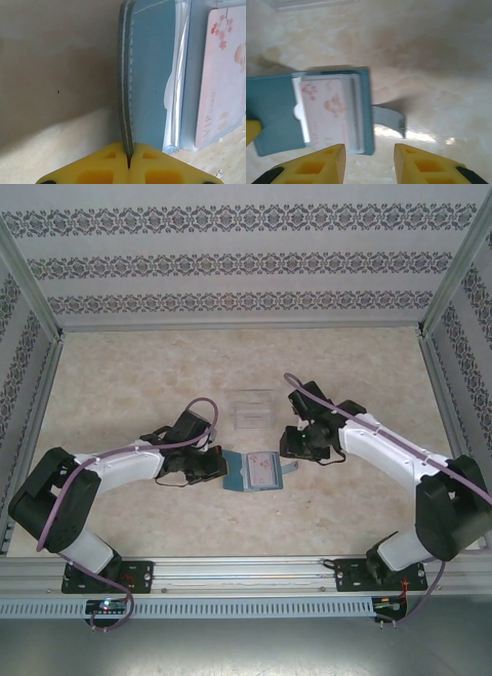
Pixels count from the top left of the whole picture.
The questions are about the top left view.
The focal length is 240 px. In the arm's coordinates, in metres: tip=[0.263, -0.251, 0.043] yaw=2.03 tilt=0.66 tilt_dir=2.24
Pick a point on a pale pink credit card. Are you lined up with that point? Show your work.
Pale pink credit card: pixel (227, 74)
Spot straight below the gripper: (93, 125)
Error right in the picture ~ 0.084 m
Error up in the picture ~ 0.014 m
Picture right, in the arm's axes = (cos(yaw), sin(yaw)) = (cos(2.03), sin(2.03)) = (-0.443, 0.896)
Picture up, in the arm's axes = (-sin(yaw), cos(yaw)) = (-0.896, -0.443)
Move = error right * picture right + error up * picture up = 0.084 * (-0.443, 0.896) + 0.014 * (-0.896, -0.443) = (-0.050, 0.069) m
Goal = tip + move = (0.263, -0.251) + (-0.050, 0.069) = (0.213, -0.182) m
Distance to move = sqrt((-0.050)**2 + 0.069**2) = 0.085 m
Lined up (within 0.02 m)? 0.085 >= 0.02, so no
